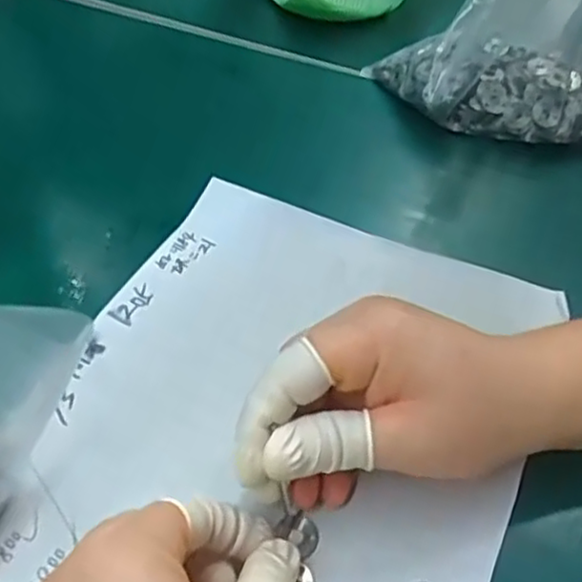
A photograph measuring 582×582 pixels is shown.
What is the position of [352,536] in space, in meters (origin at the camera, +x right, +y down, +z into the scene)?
(0.024, 0.095, 0.260)

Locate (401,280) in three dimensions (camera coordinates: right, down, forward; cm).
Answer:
(5.6, -0.5, 34.5)

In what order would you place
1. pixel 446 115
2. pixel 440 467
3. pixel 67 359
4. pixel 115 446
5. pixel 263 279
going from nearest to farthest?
pixel 440 467, pixel 115 446, pixel 67 359, pixel 263 279, pixel 446 115

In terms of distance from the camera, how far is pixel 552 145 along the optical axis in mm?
421

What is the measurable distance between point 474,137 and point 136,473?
0.29 m

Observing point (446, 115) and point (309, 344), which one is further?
point (446, 115)

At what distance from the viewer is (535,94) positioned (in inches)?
16.70

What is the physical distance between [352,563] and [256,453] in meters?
0.06

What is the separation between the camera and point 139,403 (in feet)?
0.99

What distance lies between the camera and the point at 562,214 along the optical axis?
40.2 cm

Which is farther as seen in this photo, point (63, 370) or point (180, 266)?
point (180, 266)

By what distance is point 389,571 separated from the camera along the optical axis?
251 millimetres

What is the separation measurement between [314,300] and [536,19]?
0.26 metres

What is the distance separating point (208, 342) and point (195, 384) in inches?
1.03

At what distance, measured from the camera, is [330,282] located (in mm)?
354

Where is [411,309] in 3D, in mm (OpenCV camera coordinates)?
(47, 7, 261)

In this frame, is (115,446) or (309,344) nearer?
(309,344)

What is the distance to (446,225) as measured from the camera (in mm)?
387

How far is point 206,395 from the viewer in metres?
0.31

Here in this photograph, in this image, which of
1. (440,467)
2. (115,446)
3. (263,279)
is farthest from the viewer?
(263,279)

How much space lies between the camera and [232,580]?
0.24m

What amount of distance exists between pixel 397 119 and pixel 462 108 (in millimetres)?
46
